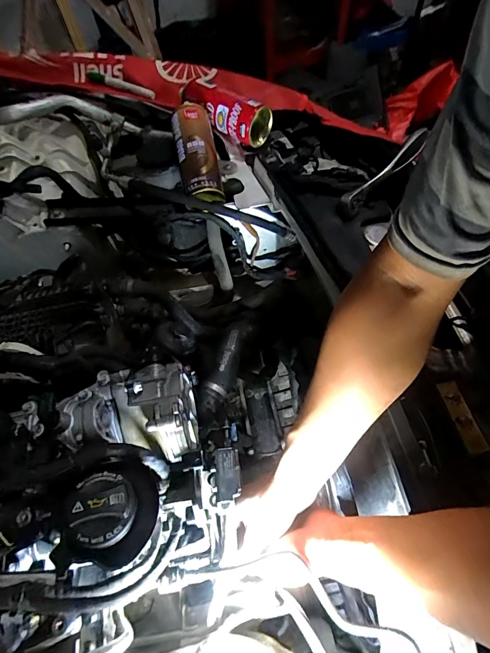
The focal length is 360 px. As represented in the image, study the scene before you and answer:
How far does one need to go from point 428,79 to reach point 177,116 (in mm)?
2057

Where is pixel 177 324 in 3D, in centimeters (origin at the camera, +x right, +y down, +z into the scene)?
(-9.5, -0.2, 51.0)

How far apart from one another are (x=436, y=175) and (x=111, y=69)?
2.550 ft

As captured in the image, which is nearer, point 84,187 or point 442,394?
point 442,394

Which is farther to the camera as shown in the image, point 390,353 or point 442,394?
point 442,394

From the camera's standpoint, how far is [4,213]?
553 millimetres

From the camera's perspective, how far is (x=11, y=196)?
54.4 centimetres

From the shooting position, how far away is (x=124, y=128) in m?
0.701

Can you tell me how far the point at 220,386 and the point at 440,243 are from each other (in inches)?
14.70

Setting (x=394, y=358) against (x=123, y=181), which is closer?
(x=394, y=358)

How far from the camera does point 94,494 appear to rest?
0.945 feet

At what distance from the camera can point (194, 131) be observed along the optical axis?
57.9 cm

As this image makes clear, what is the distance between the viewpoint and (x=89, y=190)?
0.652m

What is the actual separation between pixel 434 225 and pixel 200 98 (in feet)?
1.710

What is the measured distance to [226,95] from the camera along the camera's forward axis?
1.979 ft

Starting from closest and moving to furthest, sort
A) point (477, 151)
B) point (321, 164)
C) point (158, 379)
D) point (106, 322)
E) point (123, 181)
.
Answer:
point (477, 151)
point (158, 379)
point (106, 322)
point (123, 181)
point (321, 164)

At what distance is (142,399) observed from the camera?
0.367m

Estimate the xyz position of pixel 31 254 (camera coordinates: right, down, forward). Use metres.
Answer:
(-0.358, -0.120, 0.602)

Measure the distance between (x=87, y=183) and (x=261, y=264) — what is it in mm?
358

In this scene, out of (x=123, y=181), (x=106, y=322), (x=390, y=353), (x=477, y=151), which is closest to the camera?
(x=477, y=151)

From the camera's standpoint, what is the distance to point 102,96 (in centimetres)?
70.9

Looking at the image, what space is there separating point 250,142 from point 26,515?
0.615 meters

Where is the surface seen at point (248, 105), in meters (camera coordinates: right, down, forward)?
(0.007, -0.370, 0.600)
